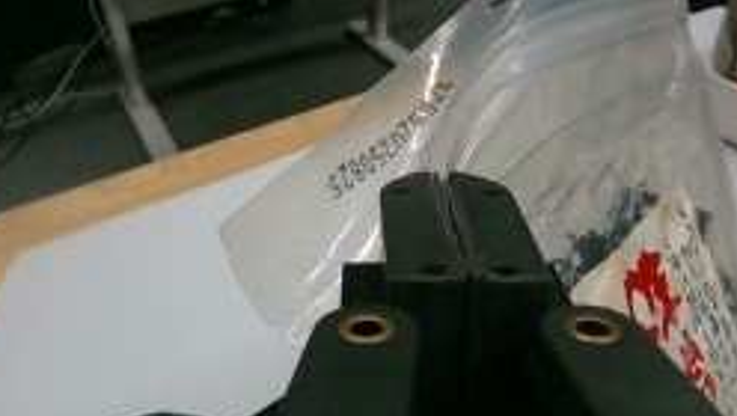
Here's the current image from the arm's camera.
**Question:** how far apart the spot at 25,105 and the spot at 7,72
A: 0.31 meters B: 0.10 meters C: 0.18 meters D: 0.06 meters
**Answer:** C

**Question:** What's the distance to the spot at 25,105 from the camera position?
A: 1.86 meters B: 3.61 meters
**Answer:** A

**Question:** What's the distance to the spot at 435,28 from the camera position?
A: 2.19 meters B: 4.20 meters
**Answer:** A

**Question:** In this picture, how far from the camera is the spot at 19,230?
A: 0.45 meters B: 1.81 meters C: 0.22 meters D: 0.90 meters
**Answer:** A

**Question:** Which would the camera see as farther away: the spot at 176,66 or the spot at 132,102?
A: the spot at 132,102 B: the spot at 176,66
**Answer:** B

**Question:** What's the as-the-crow-flies distance from the spot at 4,292 to the spot at 435,28?
A: 0.97 meters B: 1.97 meters
**Answer:** B

